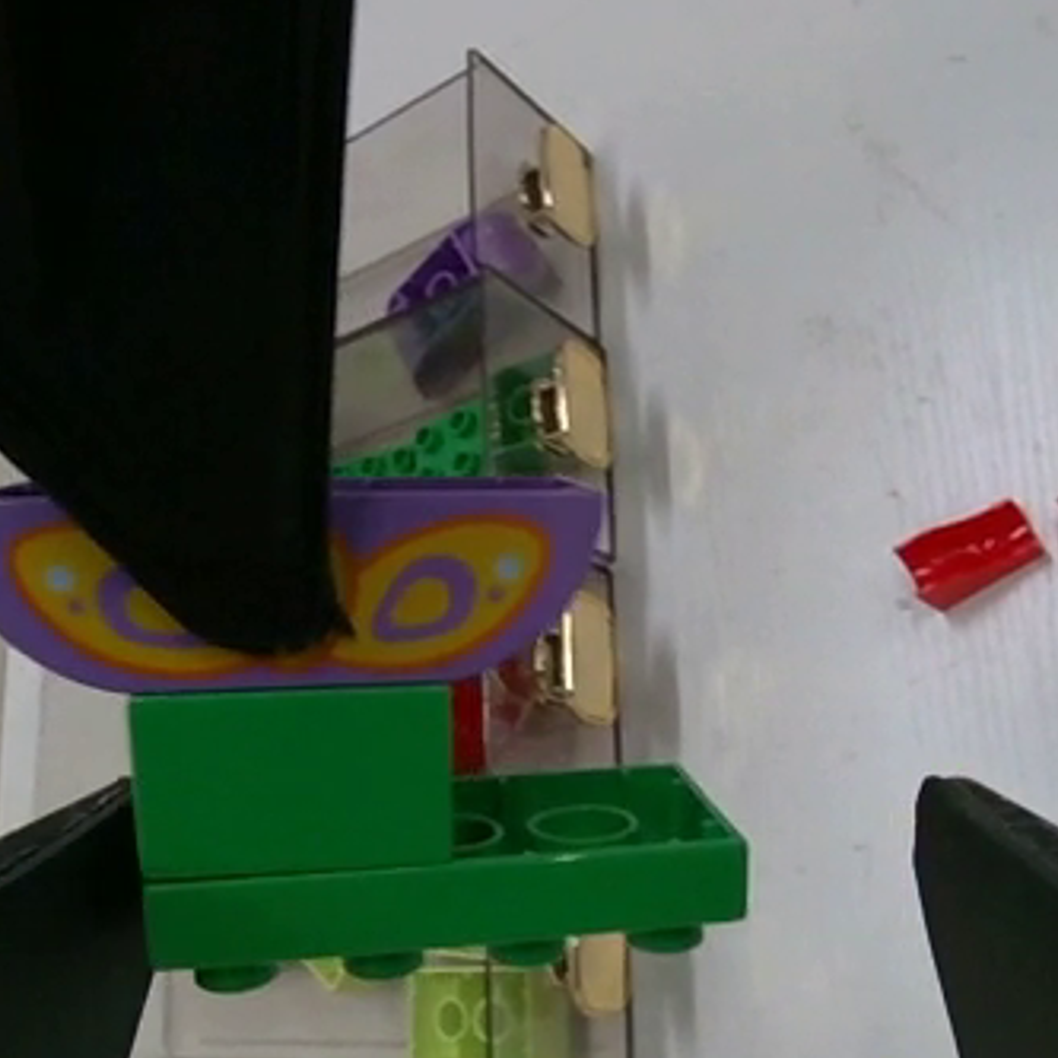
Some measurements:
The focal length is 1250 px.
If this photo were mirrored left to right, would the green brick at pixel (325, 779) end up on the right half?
Yes.
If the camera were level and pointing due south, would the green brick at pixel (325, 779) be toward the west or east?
East.
